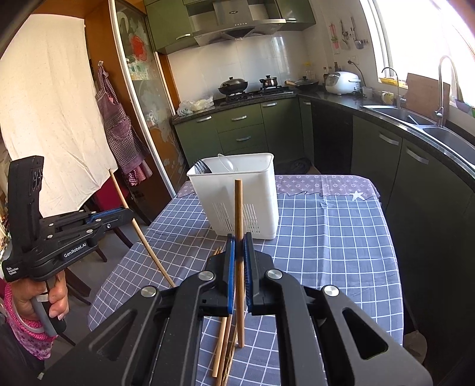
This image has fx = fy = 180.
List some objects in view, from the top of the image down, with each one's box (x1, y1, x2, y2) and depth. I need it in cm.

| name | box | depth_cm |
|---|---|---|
| checkered apron | [96, 65, 149, 184] | 116.4 |
| white rice cooker | [325, 71, 361, 95] | 112.5 |
| small cooking pot | [259, 75, 278, 88] | 168.5 |
| small cooking pot | [285, 76, 319, 91] | 154.8 |
| small cooking pot | [218, 77, 248, 96] | 161.6 |
| white plastic bag | [177, 95, 213, 116] | 178.4 |
| white plastic basket | [187, 153, 279, 240] | 30.9 |
| clear plastic spoon | [218, 154, 238, 172] | 32.9 |
| black fork | [194, 159, 212, 174] | 34.2 |

